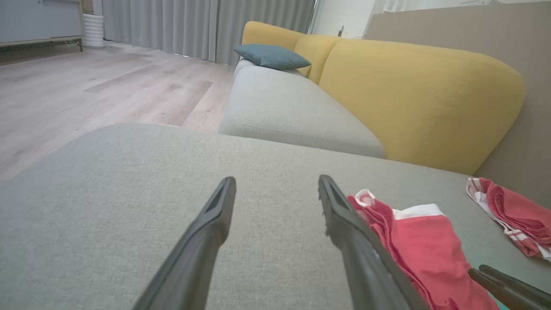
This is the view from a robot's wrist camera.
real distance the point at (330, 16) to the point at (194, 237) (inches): 120.2
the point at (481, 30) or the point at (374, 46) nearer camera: point at (481, 30)
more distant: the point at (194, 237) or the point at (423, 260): point at (423, 260)
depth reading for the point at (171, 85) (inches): 72.4
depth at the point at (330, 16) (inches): 96.4
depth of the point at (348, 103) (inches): 43.2
